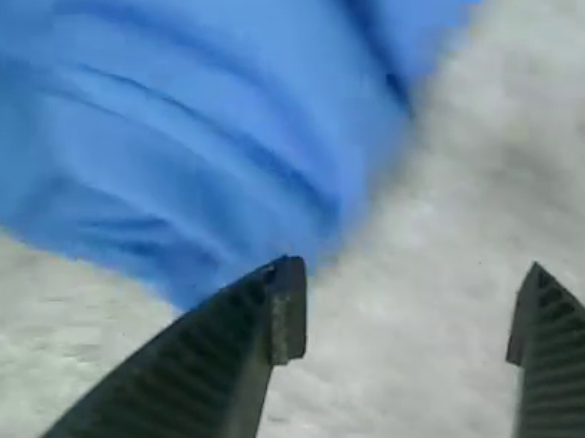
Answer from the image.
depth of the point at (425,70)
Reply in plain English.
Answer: The depth is 16.7 cm.
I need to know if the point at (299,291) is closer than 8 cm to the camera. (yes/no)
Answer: no
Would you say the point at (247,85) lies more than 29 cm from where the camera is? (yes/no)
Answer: no
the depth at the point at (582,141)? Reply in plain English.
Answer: 17.2 cm, roughly.
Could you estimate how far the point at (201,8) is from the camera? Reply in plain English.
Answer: It's about 16.6 cm away.
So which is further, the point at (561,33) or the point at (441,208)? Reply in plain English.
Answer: It's the point at (441,208).
